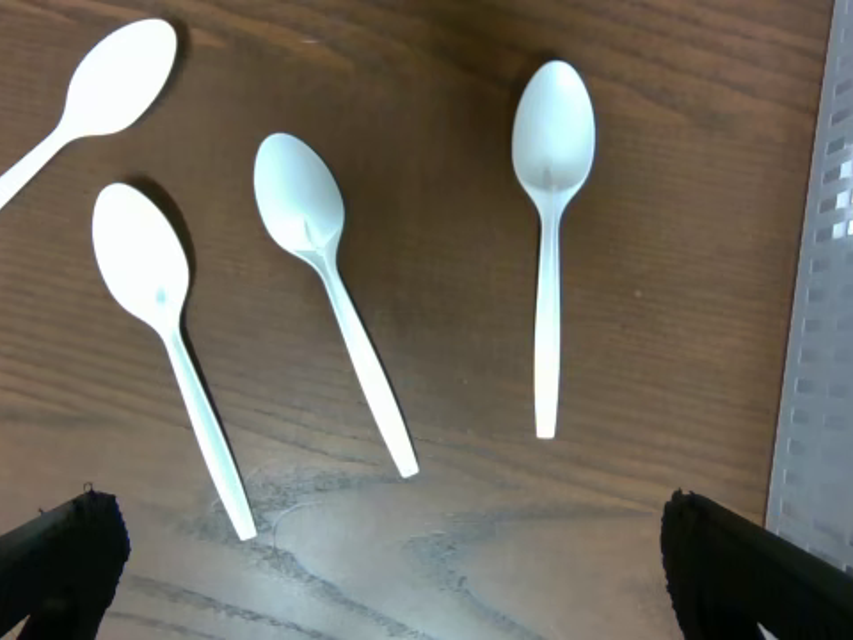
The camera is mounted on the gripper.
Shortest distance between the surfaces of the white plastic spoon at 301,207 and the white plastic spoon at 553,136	57 mm
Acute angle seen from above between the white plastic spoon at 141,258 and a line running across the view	64°
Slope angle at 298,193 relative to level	5°
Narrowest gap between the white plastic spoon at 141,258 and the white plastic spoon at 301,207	38 mm
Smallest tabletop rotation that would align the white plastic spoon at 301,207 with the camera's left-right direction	63°
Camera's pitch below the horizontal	85°
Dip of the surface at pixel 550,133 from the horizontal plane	9°
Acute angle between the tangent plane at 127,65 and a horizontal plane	6°
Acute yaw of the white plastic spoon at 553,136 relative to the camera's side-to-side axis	90°
